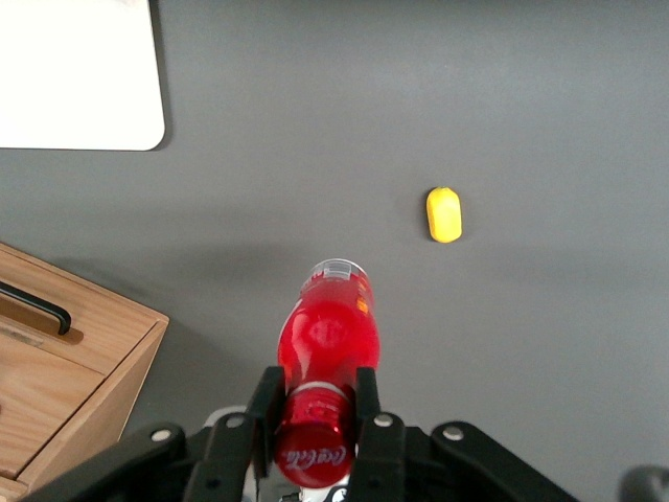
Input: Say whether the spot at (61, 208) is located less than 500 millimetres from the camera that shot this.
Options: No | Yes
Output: No
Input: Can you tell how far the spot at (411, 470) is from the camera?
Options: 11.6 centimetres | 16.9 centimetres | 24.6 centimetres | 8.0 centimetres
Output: 8.0 centimetres
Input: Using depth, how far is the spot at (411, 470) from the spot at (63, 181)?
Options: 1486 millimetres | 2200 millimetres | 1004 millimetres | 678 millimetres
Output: 678 millimetres
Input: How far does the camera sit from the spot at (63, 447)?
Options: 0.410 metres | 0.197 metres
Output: 0.410 metres
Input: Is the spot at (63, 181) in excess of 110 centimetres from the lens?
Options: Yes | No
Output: No
